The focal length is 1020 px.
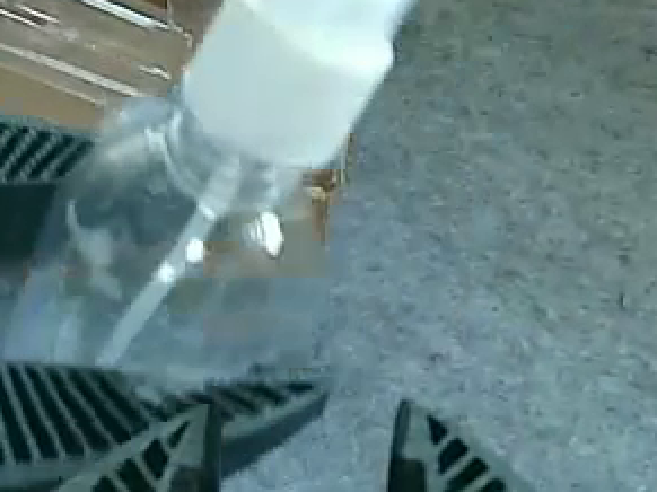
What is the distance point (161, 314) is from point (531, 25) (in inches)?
13.45

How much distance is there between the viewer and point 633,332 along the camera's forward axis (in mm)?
338

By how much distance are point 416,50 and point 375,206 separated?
0.313ft

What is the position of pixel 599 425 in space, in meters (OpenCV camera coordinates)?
(0.082, 0.055, 0.313)

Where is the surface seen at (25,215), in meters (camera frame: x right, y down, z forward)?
(-0.051, -0.005, 0.170)

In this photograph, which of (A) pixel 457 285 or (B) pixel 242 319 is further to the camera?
(A) pixel 457 285

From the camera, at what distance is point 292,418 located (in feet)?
0.502

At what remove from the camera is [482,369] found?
0.323 metres

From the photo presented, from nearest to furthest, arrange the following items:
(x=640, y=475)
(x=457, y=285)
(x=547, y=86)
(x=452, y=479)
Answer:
(x=452, y=479) → (x=640, y=475) → (x=457, y=285) → (x=547, y=86)

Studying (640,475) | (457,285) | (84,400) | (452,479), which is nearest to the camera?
(452,479)

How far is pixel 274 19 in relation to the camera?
122 millimetres

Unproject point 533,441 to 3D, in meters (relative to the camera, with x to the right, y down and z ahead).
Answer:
(0.061, 0.059, 0.307)

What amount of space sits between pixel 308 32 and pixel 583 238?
262mm

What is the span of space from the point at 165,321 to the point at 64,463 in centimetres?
2.4

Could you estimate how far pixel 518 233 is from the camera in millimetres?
364

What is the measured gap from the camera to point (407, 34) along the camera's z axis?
437 millimetres

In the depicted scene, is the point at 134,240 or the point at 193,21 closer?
the point at 134,240

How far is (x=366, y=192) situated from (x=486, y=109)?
0.071m

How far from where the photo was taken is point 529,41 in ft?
1.444

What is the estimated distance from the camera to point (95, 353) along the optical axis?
0.480ft

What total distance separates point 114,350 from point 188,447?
0.033m

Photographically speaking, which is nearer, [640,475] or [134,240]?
[134,240]

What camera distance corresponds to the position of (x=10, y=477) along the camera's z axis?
0.418 ft
